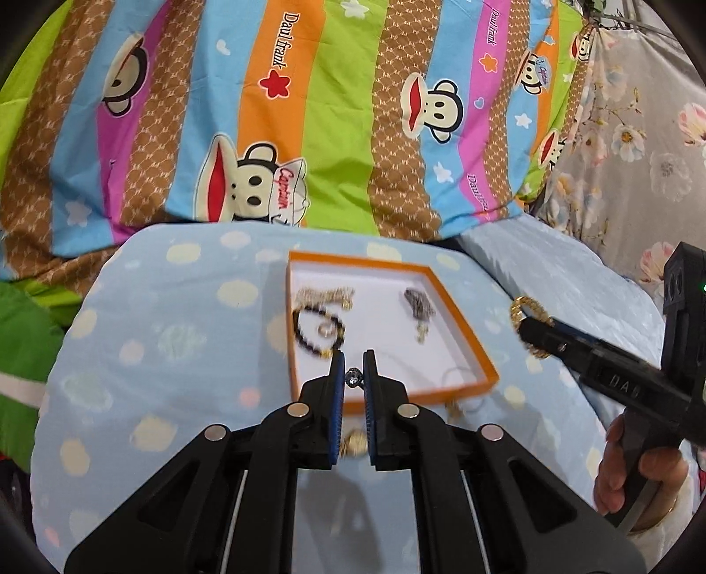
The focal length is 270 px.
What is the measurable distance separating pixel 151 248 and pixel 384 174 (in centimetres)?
46.0

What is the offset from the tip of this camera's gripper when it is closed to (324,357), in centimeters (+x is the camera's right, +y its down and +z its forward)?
(-2.7, 3.4, 12.8)

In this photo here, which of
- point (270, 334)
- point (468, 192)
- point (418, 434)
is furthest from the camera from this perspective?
point (468, 192)

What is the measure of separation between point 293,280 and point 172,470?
30.4 cm

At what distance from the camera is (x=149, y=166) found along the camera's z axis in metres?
0.37

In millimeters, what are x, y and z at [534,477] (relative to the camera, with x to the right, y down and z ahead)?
(42, 45, 41)

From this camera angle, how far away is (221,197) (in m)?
0.42

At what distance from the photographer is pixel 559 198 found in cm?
94.7

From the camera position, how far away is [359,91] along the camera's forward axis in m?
0.48

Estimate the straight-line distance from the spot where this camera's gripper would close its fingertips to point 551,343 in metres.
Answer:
0.13

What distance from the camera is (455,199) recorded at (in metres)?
0.61

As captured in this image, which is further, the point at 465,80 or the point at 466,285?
the point at 465,80

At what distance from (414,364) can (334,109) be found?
50.1 centimetres

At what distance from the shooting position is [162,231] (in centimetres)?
34.9

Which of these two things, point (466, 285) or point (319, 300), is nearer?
point (319, 300)

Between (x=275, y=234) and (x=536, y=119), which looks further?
(x=536, y=119)

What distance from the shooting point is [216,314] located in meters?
0.26

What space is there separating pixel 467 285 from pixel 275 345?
13.56 inches

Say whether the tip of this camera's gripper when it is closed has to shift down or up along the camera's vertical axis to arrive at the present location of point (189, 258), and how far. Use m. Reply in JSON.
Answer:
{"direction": "up", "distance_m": 0.073}

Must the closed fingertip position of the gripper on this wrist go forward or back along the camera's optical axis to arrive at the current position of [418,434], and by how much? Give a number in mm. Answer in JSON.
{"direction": "back", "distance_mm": 68}

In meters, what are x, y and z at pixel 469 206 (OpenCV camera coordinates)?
(0.293, -0.201, 0.618)

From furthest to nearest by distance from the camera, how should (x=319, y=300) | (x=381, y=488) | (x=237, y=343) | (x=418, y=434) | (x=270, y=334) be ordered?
(x=319, y=300) > (x=270, y=334) > (x=237, y=343) > (x=381, y=488) > (x=418, y=434)

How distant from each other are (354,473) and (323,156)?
1.659 feet

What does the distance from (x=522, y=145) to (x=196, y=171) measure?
3.157 ft

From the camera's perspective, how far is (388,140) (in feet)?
1.78

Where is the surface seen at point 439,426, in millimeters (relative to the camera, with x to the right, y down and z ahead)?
(23, 38, 64)

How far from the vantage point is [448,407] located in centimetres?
24.2
